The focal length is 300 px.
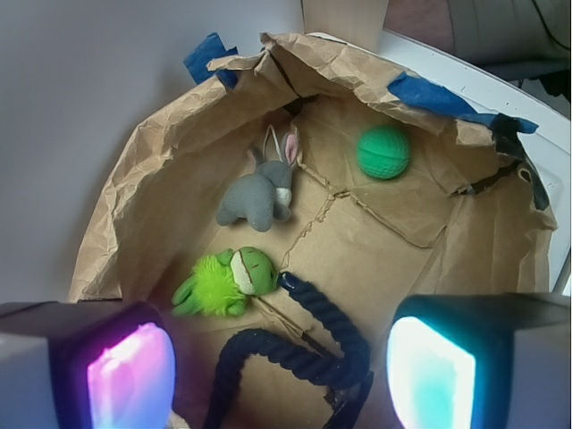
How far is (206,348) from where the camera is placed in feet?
0.758

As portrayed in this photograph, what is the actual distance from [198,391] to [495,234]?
0.757ft

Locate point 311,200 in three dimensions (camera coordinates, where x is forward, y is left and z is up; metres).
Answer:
(0.245, -0.033, 0.015)

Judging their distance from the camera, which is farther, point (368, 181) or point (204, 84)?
point (368, 181)

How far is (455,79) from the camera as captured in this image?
254mm

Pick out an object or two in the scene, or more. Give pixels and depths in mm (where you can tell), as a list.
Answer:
- grey plush rabbit (258,194): 209 mm
- dark blue rope (304,354)
- brown paper bin (152,152): 187 mm
- lime-green fuzzy frog toy (223,283): 209 mm
- green ball (383,152): 212 mm

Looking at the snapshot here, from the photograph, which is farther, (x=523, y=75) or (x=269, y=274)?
(x=523, y=75)

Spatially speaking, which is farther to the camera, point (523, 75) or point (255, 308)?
point (523, 75)

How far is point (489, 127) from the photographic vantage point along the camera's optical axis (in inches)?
4.80

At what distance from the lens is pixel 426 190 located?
228 mm

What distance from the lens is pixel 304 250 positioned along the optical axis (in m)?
0.236

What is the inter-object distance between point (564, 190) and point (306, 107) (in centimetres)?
22.3

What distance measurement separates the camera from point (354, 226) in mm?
234

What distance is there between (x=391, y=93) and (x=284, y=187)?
0.101m

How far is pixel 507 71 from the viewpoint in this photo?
0.409 m

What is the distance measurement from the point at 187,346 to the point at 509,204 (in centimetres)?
23.8

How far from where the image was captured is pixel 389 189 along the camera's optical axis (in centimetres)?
23.6

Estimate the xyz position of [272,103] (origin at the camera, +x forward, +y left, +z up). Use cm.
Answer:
(20.2, 0.0, 8.0)
